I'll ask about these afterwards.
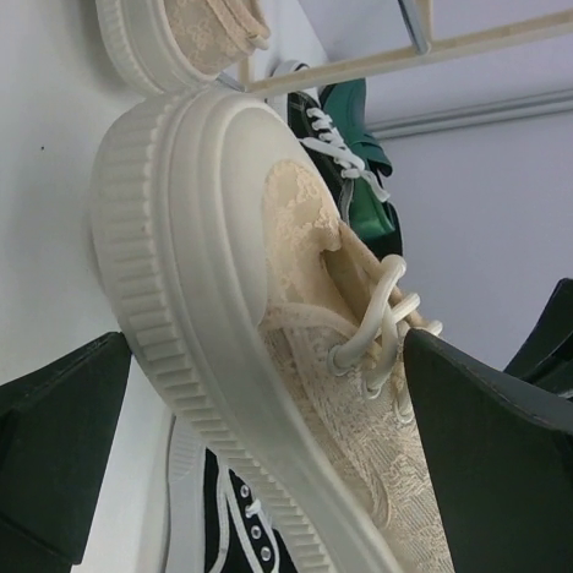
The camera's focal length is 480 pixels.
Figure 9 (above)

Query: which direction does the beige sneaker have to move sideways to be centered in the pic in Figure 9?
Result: right
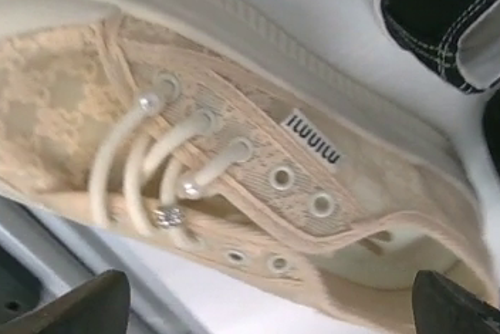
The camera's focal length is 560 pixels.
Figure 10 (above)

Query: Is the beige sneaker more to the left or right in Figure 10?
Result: left
